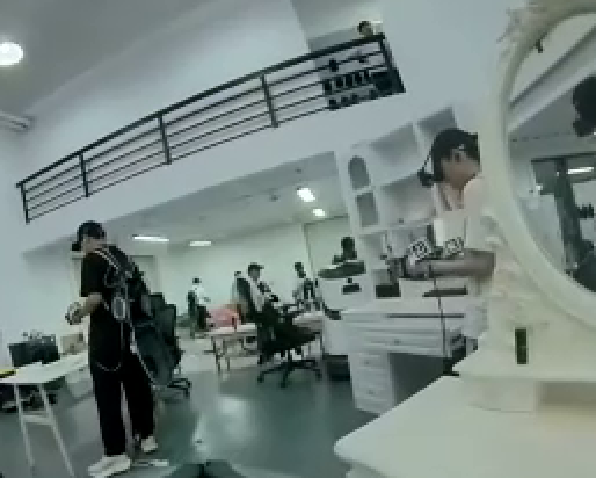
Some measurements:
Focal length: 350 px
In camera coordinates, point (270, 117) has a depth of 4319 mm.
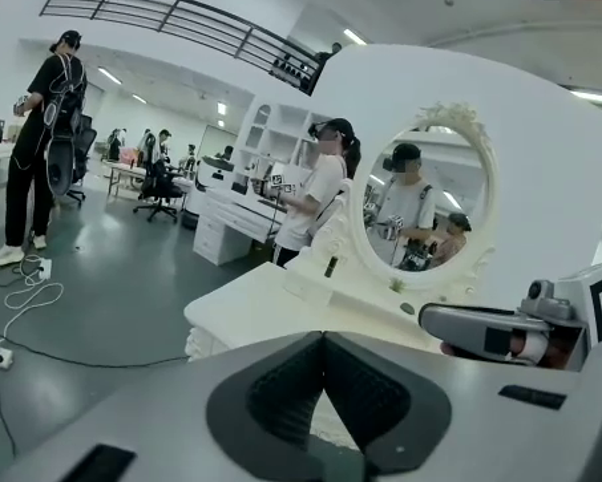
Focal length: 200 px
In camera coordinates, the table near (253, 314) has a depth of 518 mm.
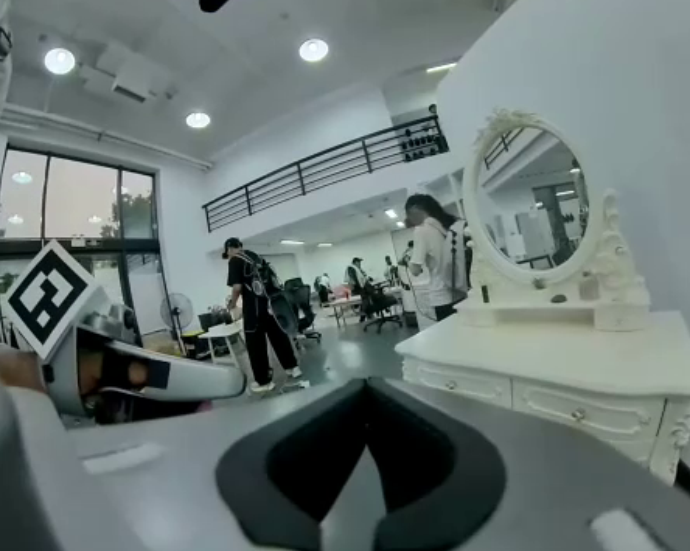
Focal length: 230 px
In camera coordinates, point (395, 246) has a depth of 5693 mm.
